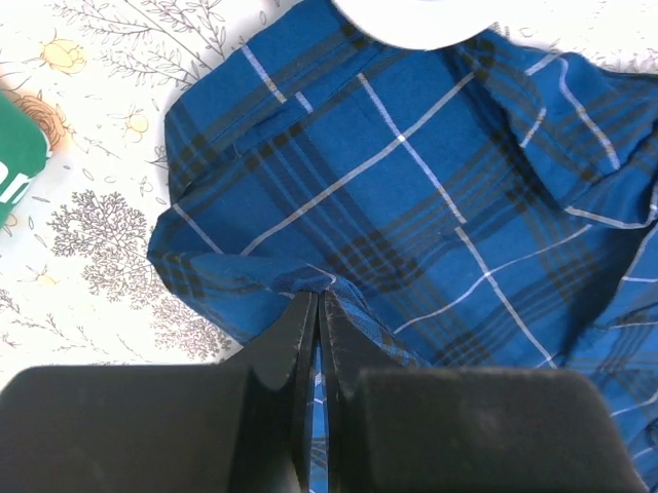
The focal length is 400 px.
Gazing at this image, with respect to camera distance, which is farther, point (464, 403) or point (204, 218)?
point (204, 218)

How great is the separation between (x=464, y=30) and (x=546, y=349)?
1.009 ft

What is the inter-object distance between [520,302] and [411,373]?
327 millimetres

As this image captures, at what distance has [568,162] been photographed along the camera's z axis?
229 millimetres

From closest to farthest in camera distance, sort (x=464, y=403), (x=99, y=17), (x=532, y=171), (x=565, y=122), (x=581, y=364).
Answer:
1. (x=464, y=403)
2. (x=99, y=17)
3. (x=565, y=122)
4. (x=532, y=171)
5. (x=581, y=364)

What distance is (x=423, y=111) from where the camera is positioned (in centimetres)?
23.0

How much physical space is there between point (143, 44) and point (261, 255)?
0.424 ft

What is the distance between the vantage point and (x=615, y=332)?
1.060 ft

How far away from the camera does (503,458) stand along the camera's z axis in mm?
29

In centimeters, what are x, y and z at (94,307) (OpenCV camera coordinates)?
(-15.0, 3.8, 26.5)

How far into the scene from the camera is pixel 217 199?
228mm

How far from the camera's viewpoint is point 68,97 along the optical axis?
20.9 centimetres

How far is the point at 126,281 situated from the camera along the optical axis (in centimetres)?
26.1

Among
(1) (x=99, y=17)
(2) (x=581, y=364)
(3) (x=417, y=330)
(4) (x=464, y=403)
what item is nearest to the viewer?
(4) (x=464, y=403)

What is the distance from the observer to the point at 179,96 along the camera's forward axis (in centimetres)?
21.7

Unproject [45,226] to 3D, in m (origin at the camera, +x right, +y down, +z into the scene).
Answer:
(-0.163, -0.014, 0.236)

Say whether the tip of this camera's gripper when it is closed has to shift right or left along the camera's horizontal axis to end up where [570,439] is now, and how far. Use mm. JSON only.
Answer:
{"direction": "right", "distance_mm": 20}

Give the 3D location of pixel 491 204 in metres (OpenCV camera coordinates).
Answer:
(0.107, -0.029, 0.252)

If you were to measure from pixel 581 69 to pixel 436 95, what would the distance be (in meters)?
0.079

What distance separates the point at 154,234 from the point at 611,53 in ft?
0.968

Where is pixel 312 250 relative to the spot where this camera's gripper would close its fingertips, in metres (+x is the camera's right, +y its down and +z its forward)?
(-0.004, -0.018, 0.104)

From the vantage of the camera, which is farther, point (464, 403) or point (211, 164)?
point (211, 164)

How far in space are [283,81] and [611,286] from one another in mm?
280

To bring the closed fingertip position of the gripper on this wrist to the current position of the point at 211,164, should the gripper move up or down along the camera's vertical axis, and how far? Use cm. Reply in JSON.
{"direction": "up", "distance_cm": 6.3}

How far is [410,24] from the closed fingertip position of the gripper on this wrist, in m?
0.097

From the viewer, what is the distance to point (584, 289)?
1.038 feet

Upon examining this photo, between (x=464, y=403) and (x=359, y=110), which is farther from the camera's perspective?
(x=359, y=110)
